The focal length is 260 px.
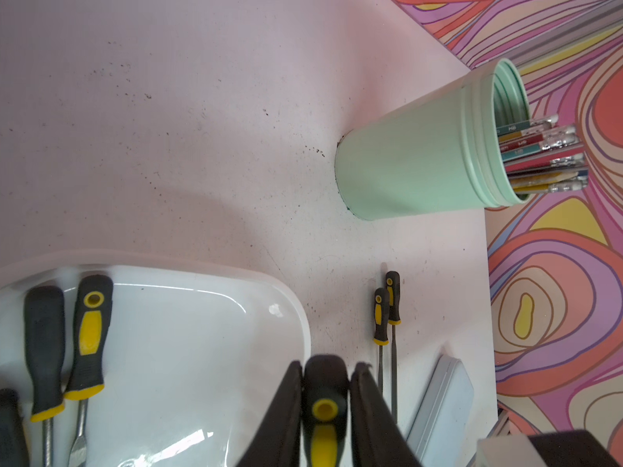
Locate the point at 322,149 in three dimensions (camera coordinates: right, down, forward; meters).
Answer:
(0.013, -0.085, 0.279)

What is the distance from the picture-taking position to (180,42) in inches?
7.89

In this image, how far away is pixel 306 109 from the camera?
0.269 m

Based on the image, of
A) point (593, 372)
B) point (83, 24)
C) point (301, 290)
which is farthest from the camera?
point (593, 372)

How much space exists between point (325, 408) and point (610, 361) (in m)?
0.667

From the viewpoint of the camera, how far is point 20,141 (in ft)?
0.495

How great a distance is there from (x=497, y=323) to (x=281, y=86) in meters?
0.655

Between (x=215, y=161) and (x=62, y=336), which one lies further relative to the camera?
(x=215, y=161)

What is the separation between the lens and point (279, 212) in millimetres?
244

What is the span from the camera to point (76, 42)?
16.6cm

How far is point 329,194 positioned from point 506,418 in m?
0.668

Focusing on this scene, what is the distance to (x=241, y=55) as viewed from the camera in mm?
229

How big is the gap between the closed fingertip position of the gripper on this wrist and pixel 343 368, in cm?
1.3

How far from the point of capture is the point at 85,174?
0.166m

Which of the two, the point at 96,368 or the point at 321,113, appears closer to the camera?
the point at 96,368

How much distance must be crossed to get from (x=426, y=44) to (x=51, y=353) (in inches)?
22.01

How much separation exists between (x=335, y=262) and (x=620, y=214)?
54.2 centimetres

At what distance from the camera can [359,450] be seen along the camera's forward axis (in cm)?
6.4

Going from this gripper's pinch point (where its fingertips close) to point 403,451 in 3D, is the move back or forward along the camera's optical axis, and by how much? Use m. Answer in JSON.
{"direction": "back", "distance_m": 0.039}

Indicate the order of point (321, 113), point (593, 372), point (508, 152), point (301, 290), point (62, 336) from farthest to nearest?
point (593, 372) → point (321, 113) → point (301, 290) → point (508, 152) → point (62, 336)

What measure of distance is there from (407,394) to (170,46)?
43.3 centimetres

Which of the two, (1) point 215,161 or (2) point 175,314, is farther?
(1) point 215,161

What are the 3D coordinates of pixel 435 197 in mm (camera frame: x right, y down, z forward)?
(106, -29, 215)

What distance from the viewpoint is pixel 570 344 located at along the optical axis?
1.587 feet

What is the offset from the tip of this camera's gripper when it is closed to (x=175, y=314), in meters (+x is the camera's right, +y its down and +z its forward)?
(-0.100, 0.003, 0.093)

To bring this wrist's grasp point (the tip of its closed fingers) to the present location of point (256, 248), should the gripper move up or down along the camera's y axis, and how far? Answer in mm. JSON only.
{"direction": "up", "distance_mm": 37}

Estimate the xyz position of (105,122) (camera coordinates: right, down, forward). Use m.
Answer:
(-0.130, -0.066, 0.173)
